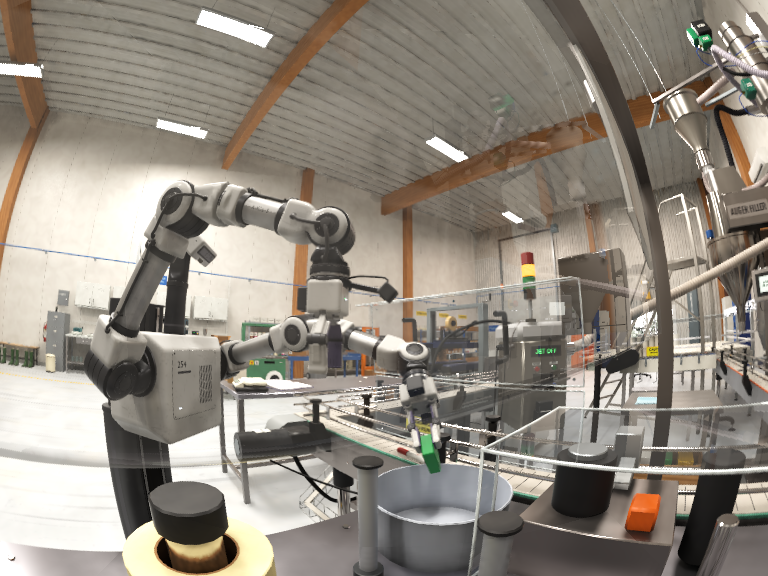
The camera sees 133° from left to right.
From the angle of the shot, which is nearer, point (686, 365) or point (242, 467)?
point (242, 467)

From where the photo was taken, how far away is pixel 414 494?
0.568 metres

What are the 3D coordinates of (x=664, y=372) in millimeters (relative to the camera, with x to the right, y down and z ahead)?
(958, 288, 813)

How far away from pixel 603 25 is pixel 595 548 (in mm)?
7241

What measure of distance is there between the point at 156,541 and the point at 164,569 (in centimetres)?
3.7

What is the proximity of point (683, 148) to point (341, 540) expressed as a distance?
1209.6 cm

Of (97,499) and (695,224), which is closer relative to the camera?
(97,499)

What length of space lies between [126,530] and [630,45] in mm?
8561

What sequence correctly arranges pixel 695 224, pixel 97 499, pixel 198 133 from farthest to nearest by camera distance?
pixel 695 224
pixel 198 133
pixel 97 499

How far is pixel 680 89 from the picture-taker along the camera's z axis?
1.552 m

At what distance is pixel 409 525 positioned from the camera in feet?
1.214

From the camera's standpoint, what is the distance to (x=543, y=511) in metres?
0.348

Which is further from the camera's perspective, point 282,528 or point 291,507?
point 291,507

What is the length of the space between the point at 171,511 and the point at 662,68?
8877mm

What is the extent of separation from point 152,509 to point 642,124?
9027mm

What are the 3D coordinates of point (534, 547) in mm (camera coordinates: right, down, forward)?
(200, 345, 311)

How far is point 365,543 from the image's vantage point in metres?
0.342

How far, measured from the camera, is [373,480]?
36.0 centimetres

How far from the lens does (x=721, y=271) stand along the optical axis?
3.313 ft

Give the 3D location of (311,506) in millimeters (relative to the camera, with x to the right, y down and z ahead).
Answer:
(-349, 1051, 1320)

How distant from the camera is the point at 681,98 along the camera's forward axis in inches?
61.95

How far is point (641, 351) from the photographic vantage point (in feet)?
12.812

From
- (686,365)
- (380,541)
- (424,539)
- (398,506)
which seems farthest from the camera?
(686,365)
